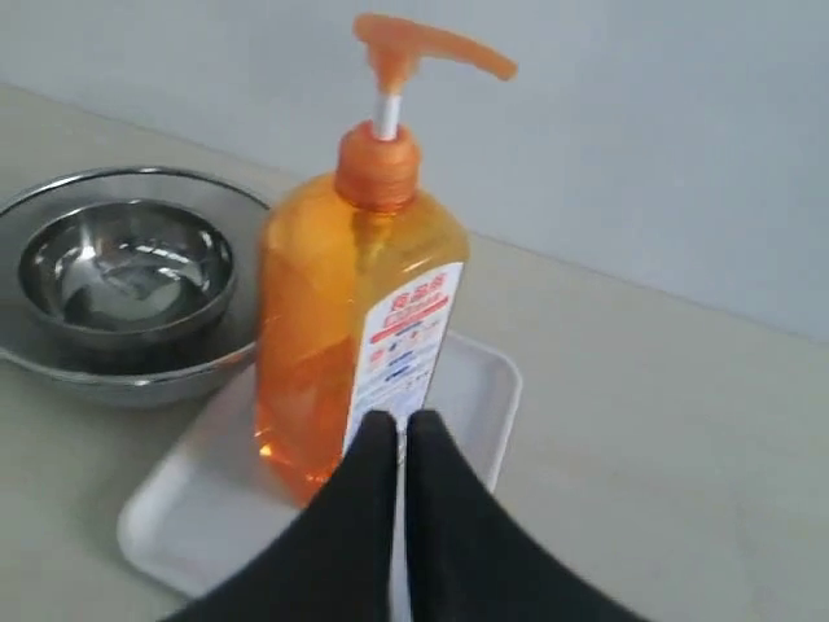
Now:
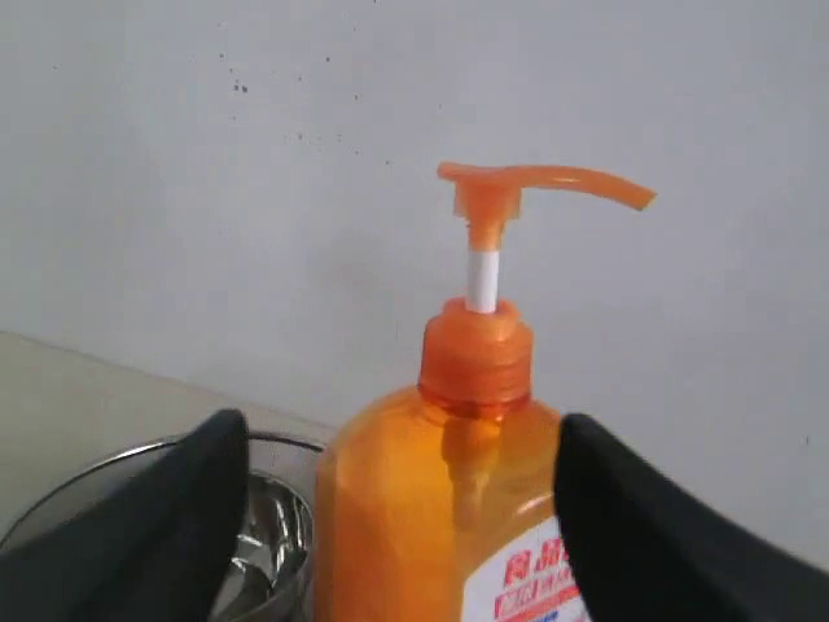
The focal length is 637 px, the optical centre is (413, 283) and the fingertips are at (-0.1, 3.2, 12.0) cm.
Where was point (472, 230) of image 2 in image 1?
[379, 78]
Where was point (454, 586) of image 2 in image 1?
[357, 313]
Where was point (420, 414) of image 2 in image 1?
[335, 204]
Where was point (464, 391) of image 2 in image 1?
[367, 197]
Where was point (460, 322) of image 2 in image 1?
[367, 147]
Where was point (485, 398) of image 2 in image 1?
[383, 201]
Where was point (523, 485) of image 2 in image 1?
[408, 256]
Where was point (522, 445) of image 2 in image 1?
[408, 229]
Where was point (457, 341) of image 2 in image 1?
[364, 161]
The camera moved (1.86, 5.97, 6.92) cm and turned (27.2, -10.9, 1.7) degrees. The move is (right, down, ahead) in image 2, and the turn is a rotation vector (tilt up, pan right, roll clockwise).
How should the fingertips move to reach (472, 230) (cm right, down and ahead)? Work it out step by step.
Same point in image 1: (379, 78)
Lens distortion: small
With the camera's turn undone = (379, 78) rotated by (-27.2, 10.9, -1.7) degrees = (501, 388)
Parallax in y = 388 - 230 = 158 px
Pixels from centre = 388 - 283 = 105 px
Depth = (focal length × move down - pixels from centre × move ahead) / parallax = (637 × 5.97 - 105 × 6.92) / 158 = (3802.89 - 726.6) / 158 = 3076.29 / 158 = 19.5 cm
Right of the camera = (x - centre x) × depth / focal length = (472 - 413) × 19.5 / 637 = 1.8 cm
Down from the camera = (y - centre y) × depth / focal length = (230 - 283) × 19.5 / 637 = -1.6 cm
Offset = (right, down, depth) - fingertips = (1.8, -1.6, 19.5) - (-0.1, 3.2, 12.0) = (1.9, -4.8, 7.5) cm
If I closed now, would that point be between the fingertips? no
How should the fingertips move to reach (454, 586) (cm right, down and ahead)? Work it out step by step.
Same point in image 1: (357, 313)
Lens distortion: small
With the camera's turn undone = (357, 313) rotated by (-27.2, 10.9, -1.7) degrees = (488, 651)
Parallax in y = 651 - 586 = 65 px
Pixels from centre = 651 - 283 = 368 px
Depth = (focal length × move down - pixels from centre × move ahead) / parallax = (637 × 5.97 - 368 × 6.92) / 65 = (3802.89 - 2546.56) / 65 = 1256.33 / 65 = 19.3 cm
Right of the camera = (x - centre x) × depth / focal length = (454 - 413) × 19.3 / 637 = 1.2 cm
Down from the camera = (y - centre y) × depth / focal length = (586 - 283) × 19.3 / 637 = 9.2 cm
Offset = (right, down, depth) - fingertips = (1.2, 9.2, 19.3) - (-0.1, 3.2, 12.0) = (1.3, 6.0, 7.3) cm
If I closed now, would that point be between the fingertips? no
